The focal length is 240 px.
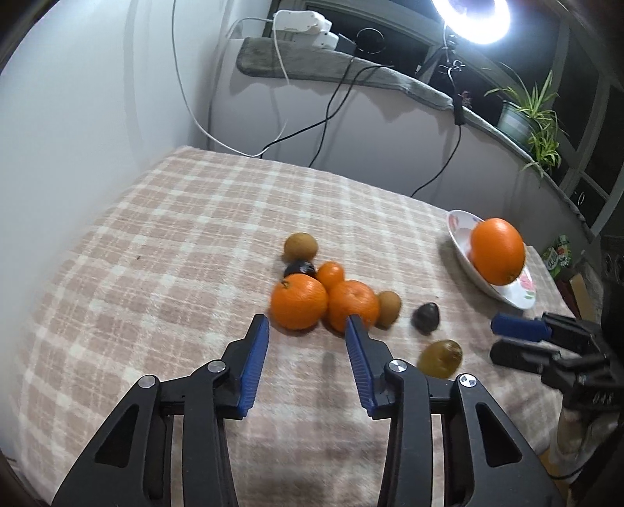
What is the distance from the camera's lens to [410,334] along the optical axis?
6.99 inches

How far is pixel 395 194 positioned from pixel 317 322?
0.894 feet

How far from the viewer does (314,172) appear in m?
0.323

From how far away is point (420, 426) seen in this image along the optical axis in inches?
1.92

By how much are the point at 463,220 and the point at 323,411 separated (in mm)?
325

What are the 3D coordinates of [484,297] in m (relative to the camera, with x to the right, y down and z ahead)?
(0.218, 0.047, 0.235)

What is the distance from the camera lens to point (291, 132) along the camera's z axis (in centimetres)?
44.0

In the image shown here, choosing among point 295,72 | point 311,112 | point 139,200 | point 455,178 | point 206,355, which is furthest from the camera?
point 455,178

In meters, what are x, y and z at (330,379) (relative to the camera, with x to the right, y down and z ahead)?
(0.014, 0.076, 0.139)

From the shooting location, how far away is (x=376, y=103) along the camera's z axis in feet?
1.258

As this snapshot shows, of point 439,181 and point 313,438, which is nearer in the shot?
point 313,438

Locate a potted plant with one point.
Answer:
(530, 117)

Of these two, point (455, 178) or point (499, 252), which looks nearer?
point (499, 252)

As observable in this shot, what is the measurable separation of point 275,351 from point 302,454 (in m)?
0.068

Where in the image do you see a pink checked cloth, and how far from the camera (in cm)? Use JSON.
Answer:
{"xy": [156, 242], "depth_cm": 18.0}

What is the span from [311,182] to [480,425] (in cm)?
30.3

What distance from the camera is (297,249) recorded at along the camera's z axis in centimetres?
19.1

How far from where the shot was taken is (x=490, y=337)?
190 millimetres

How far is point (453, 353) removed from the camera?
0.136 m
